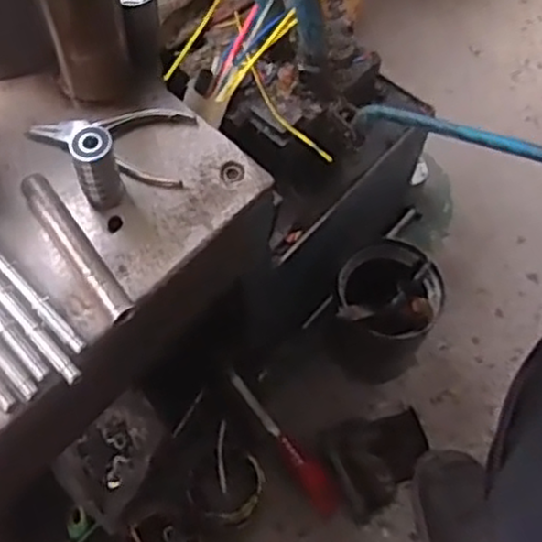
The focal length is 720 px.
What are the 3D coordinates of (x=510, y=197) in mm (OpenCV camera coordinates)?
(345, -114, 1080)

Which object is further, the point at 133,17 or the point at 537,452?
the point at 133,17

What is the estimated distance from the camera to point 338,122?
729 mm

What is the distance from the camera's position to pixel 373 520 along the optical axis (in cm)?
91.3

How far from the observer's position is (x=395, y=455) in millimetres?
928

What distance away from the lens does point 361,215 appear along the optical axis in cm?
97.6

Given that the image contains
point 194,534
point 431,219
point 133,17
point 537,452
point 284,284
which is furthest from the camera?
point 431,219

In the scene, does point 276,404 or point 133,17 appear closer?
point 133,17

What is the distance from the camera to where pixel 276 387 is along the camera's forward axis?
0.973 meters

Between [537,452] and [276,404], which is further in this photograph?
[276,404]

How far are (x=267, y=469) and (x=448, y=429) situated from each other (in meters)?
0.228

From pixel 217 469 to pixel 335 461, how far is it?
0.137 m

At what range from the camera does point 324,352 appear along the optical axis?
3.218 ft

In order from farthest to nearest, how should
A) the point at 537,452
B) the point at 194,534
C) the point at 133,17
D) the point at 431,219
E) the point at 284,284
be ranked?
the point at 431,219
the point at 284,284
the point at 194,534
the point at 133,17
the point at 537,452

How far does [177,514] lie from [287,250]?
1.092 ft

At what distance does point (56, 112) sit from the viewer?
605 millimetres

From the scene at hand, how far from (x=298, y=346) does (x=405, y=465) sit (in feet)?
0.604

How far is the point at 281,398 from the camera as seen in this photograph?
0.972m

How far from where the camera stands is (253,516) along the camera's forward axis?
0.900 meters

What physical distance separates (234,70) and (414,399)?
48.9 cm

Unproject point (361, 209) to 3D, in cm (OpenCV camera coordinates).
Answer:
(11.7, -8.7, 97.3)

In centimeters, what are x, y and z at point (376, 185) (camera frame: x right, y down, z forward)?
(14.0, -12.0, 98.6)

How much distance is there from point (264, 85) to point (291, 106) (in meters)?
0.037
